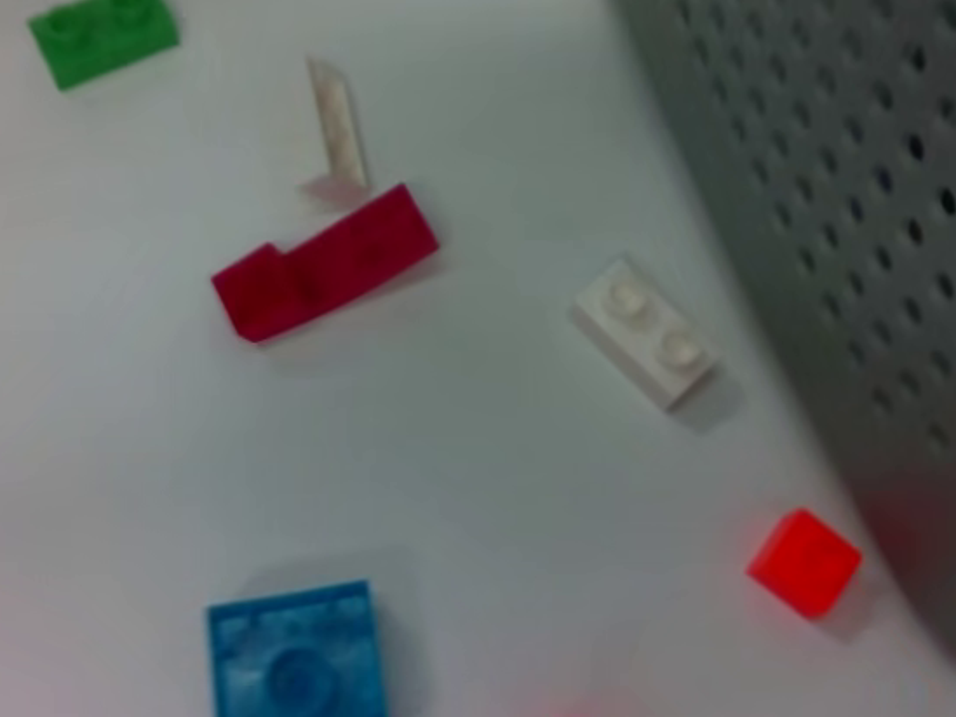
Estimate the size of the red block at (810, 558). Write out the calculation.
Physical span ≈ 1.7 cm
Edge pixels: (780, 598), (832, 530)
Apparent span = √((832 − 780)² + (598 − 530)²) = 86 px
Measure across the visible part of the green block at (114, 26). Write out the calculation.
Physical span ≈ 3.1 cm
Edge pixels: (44, 55), (166, 6)
Apparent span = √((166 − 44)² + (55 − 6)²) = 131 px
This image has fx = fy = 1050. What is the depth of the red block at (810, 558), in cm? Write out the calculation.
Depth = focal length × physical span ÷ apparent span = 1050 × 1.7 ÷ 86 = 20.8 cm
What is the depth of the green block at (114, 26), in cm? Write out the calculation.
Depth = focal length × physical span ÷ apparent span = 1050 × 3.1 ÷ 131 = 24.8 cm
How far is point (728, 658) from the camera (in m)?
0.214
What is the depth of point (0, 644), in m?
0.205
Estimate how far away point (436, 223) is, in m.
0.247
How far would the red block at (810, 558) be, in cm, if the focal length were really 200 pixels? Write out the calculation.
Depth = focal length × physical span ÷ apparent span = 200 × 1.7 ÷ 86 = 4.0 cm
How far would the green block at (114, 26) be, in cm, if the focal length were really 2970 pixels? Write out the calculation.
Depth = focal length × physical span ÷ apparent span = 2970 × 3.1 ÷ 131 = 70.3 cm
